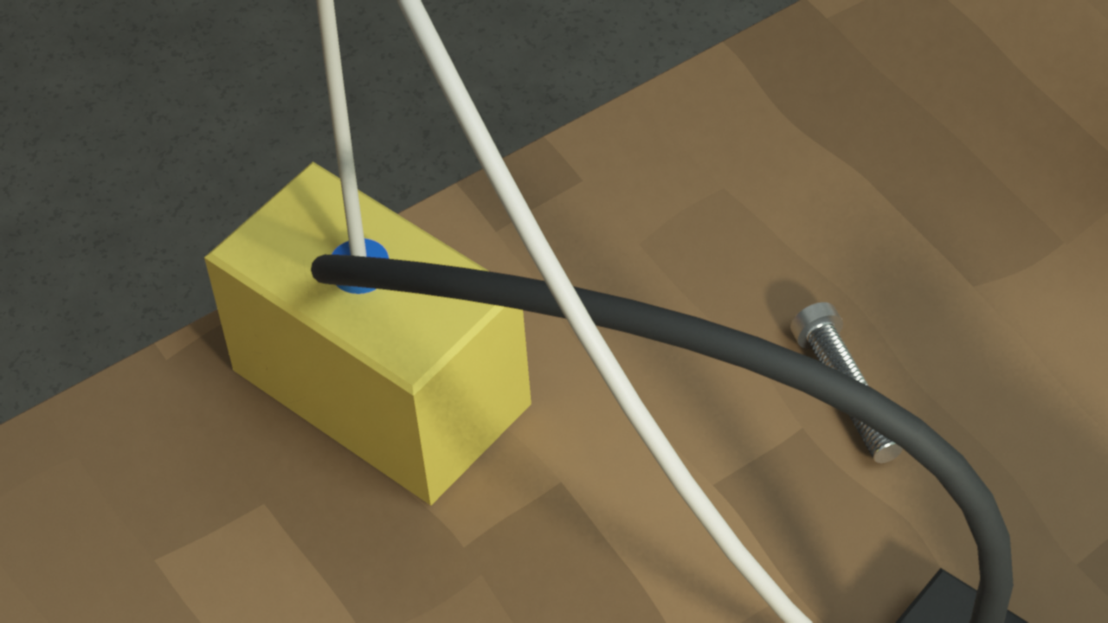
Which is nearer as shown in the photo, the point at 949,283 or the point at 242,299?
the point at 242,299

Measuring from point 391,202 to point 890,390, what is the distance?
4.154 ft

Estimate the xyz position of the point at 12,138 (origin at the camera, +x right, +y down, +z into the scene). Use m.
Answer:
(-0.501, -0.160, 2.171)

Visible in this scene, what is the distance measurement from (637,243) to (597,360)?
314 mm

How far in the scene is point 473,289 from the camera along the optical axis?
694 millimetres

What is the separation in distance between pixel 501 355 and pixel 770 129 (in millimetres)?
185

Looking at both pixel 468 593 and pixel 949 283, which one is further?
pixel 949 283

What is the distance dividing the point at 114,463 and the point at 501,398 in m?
0.15

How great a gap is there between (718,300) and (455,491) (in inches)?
5.13

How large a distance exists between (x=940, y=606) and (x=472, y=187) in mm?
270

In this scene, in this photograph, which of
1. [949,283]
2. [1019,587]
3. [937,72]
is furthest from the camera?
[937,72]

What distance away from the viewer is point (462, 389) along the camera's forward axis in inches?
32.33

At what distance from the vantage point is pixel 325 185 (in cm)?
85.1

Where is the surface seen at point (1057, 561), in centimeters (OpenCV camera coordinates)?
(17.7, 8.8, 82.4)

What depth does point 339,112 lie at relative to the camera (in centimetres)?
78.3

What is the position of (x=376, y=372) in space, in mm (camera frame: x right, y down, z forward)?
(-61, 21, 801)

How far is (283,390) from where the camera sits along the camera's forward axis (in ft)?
2.85

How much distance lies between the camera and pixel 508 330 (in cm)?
82.7

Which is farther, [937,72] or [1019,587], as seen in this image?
[937,72]

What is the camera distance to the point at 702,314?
898 mm

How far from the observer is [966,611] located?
0.78 m

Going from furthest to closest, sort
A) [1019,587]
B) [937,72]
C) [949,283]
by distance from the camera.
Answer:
[937,72] → [949,283] → [1019,587]

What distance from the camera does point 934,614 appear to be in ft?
2.57
